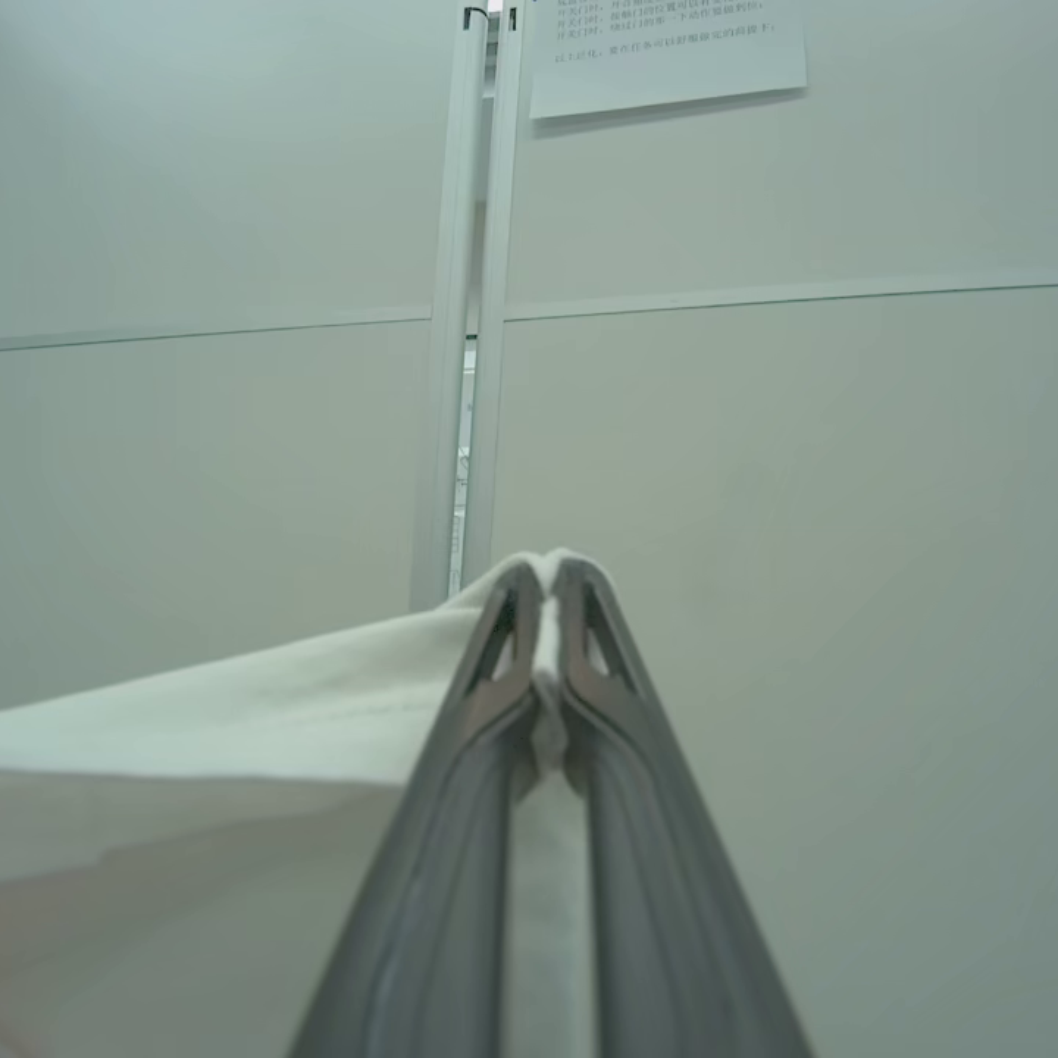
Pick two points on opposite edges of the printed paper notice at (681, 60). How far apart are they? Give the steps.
True size ≈ 24.6 cm
Opposite edges: (531, 60), (805, 60)
Size in the image = 805 − 531 = 274 px
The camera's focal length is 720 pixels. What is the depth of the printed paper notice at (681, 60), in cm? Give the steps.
Distance = focal length × true size / size in the image = 720 × 24.6 / 274 = 64.6 cm
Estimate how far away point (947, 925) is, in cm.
46.9
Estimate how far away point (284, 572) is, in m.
0.666
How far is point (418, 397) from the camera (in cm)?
66.0
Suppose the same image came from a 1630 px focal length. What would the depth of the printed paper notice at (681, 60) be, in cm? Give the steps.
Distance = focal length × true size / size in the image = 1630 × 24.6 / 274 = 146.3 cm
